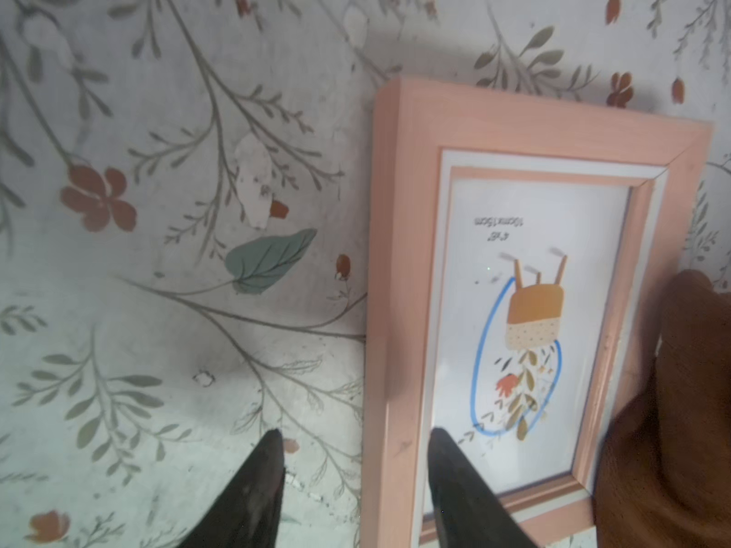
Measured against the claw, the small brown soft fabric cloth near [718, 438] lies right.
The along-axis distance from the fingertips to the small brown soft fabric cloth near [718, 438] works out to 15 mm.
